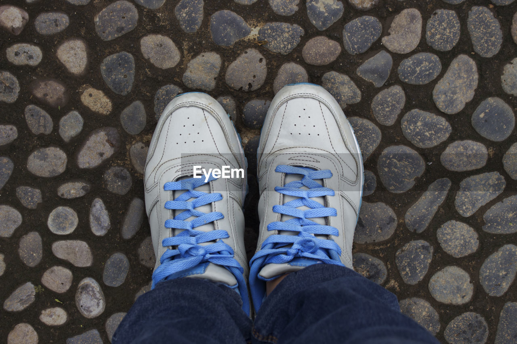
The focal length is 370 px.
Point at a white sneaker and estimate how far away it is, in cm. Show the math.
Pixel: (305, 186)
Opposite edges: (257, 310), (316, 85)
Apparent size = sqrt((316 - 257)^2 + (310 - 85)^2) = 233 px
True size: about 25.9 cm
Depth = focal length * true size / apparent size = 370 * 25.9 / 233 = 41.1 cm
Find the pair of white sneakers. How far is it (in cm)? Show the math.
Pixel: (285, 187)
Opposite edges: (149, 218), (361, 160)
Apparent size = sqrt((361 - 149)^2 + (218 - 160)^2) = 220 px
True size: about 24.6 cm
Depth = focal length * true size / apparent size = 370 * 24.6 / 220 = 41.4 cm
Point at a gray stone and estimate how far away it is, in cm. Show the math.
Pixel: (456, 85)
Opposite edges: (443, 111), (470, 58)
Apparent size = sqrt((470 - 443)^2 + (111 - 58)^2) = 59 px
True size: about 6.9 cm
Depth = focal length * true size / apparent size = 370 * 6.9 / 59 = 43.3 cm
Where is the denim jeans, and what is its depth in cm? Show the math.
Pixel: (278, 316)
Opposite edges: (122, 321), (427, 331)
Apparent size = sqrt((427 - 122)^2 + (331 - 321)^2) = 305 px
True size: about 23.5 cm
Depth = focal length * true size / apparent size = 370 * 23.5 / 305 = 28.5 cm
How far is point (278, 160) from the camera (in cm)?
42.3
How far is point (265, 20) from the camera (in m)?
0.428
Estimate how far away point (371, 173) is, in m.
0.438
